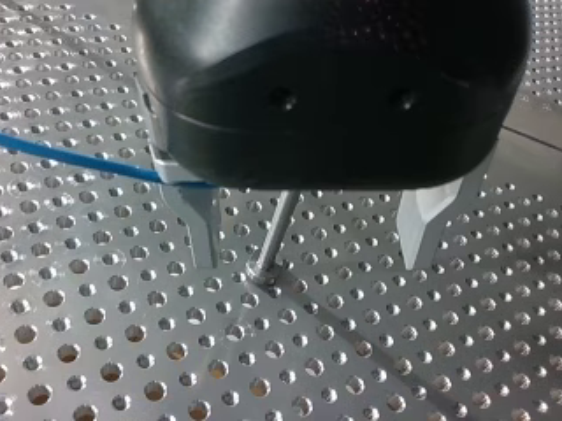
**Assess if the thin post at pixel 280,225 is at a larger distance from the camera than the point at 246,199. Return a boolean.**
False

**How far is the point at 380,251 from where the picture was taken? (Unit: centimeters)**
30.1cm

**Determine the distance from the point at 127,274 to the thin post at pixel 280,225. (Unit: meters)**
0.077m

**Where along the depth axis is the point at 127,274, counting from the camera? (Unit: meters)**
0.251m

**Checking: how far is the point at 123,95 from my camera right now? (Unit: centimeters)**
34.0cm

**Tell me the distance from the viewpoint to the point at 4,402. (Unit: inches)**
7.9in

